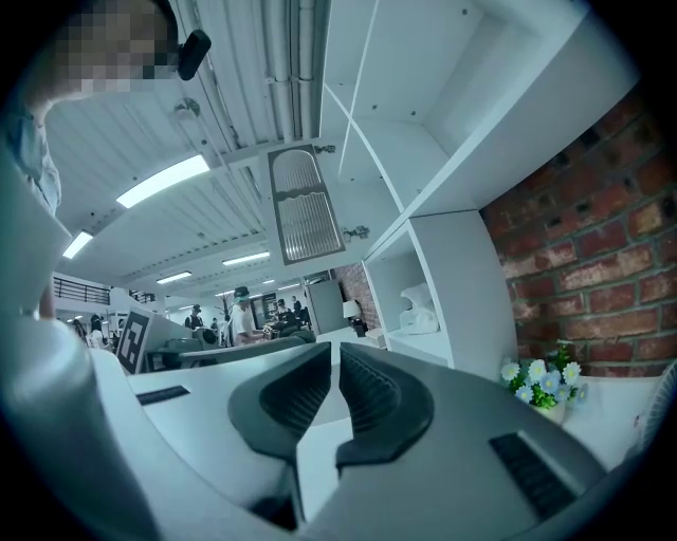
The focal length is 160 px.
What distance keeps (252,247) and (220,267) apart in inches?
44.75

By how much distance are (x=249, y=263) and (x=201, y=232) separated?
4.253 ft

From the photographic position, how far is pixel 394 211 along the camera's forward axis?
1.951 ft

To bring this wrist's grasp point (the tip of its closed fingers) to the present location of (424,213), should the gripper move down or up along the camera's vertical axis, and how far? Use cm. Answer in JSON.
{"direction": "up", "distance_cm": 15.0}

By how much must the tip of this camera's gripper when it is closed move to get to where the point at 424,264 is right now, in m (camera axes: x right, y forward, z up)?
(0.155, 0.143, 0.056)

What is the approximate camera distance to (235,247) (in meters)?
3.001

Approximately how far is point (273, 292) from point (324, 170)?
3309mm

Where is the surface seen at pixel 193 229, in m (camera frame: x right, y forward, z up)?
(-2.567, 2.274, 0.663)

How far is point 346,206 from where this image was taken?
573mm

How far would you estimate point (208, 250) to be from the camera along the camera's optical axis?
2.908m

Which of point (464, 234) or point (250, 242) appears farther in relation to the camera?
point (250, 242)

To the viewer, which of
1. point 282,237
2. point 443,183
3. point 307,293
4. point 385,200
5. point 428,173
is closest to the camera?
point 443,183

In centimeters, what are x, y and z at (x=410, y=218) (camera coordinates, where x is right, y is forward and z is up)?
(13.3, 26.4, 8.7)

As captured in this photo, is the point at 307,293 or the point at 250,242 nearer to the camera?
the point at 307,293

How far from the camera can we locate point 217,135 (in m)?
1.106

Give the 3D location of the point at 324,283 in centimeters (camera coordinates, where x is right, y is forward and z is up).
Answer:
(-19.8, 257.6, -27.5)

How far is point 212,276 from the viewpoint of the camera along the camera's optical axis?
336.2cm

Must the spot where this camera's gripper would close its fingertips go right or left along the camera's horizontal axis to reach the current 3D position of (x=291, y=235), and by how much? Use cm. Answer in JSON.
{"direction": "left", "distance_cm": 14.9}

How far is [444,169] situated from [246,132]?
195.2 cm

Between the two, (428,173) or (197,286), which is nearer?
(428,173)

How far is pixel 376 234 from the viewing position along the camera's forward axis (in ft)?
1.831

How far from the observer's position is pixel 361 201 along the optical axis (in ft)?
1.922

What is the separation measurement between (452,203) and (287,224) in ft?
1.611

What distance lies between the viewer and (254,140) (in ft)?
4.384

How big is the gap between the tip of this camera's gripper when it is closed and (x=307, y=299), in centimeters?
256.6

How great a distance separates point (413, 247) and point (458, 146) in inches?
12.31

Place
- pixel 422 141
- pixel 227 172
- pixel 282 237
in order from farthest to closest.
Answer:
pixel 227 172, pixel 282 237, pixel 422 141
